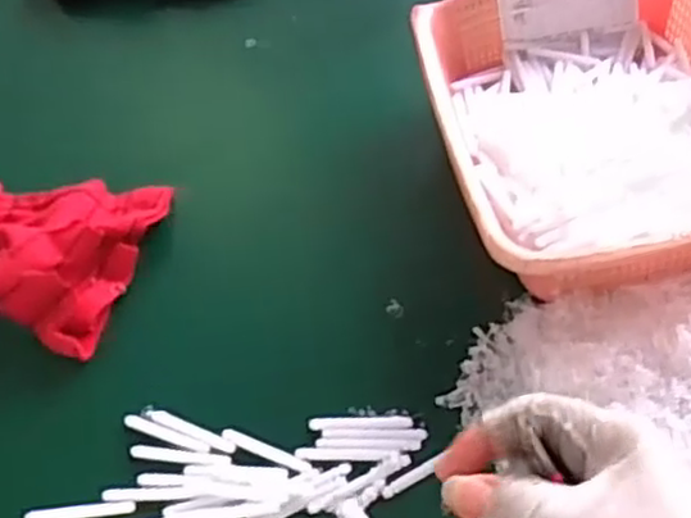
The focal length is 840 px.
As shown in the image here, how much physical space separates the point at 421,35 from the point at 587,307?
0.237 m

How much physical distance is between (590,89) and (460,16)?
0.372 ft

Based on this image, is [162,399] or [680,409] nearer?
[680,409]

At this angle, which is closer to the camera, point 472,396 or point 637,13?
point 472,396

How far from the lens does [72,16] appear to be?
0.881 metres

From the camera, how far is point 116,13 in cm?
87.6

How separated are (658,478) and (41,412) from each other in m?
0.389

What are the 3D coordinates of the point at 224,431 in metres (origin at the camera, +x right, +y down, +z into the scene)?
(-0.066, 0.100, 0.509)

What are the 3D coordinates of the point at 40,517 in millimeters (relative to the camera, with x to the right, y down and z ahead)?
(-162, 142, 502)

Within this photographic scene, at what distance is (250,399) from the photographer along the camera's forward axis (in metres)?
0.522

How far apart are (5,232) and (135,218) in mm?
78

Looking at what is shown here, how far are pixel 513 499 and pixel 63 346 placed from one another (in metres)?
0.348

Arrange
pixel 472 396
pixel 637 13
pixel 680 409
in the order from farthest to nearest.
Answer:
pixel 637 13 → pixel 472 396 → pixel 680 409

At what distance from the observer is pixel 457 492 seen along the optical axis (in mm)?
319

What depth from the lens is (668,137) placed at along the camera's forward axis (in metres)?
0.518

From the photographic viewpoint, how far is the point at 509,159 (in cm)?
54.0

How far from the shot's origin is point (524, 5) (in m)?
0.629

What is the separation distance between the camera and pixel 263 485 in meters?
0.477

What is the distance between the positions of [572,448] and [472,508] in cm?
4.5

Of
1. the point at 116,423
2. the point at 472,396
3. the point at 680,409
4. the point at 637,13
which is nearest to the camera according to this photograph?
the point at 680,409

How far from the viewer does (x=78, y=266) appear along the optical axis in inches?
23.68

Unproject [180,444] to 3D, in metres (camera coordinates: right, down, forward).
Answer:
(-0.091, 0.106, 0.511)
